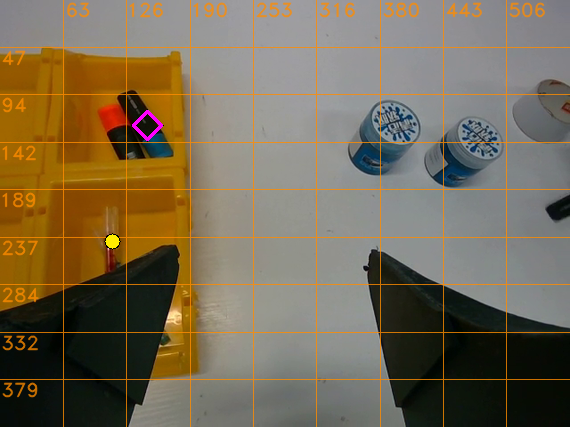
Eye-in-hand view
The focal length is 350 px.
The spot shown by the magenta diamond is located 31.2 cm from the end effector's fingertips.
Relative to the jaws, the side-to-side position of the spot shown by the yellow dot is 16.8 cm to the left.
